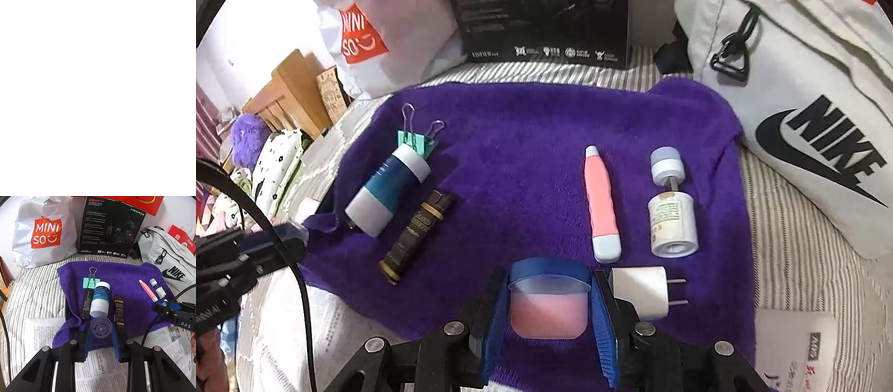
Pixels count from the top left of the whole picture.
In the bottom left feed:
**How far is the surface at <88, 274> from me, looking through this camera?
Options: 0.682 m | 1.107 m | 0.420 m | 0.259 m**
0.259 m

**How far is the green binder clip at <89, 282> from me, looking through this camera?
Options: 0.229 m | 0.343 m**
0.229 m

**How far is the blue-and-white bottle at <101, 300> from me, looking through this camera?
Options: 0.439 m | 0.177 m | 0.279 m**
0.177 m

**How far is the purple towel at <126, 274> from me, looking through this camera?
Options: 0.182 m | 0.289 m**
0.289 m

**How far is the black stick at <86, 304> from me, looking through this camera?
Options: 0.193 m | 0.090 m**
0.193 m

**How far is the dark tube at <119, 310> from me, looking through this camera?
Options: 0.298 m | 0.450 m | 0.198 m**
0.198 m

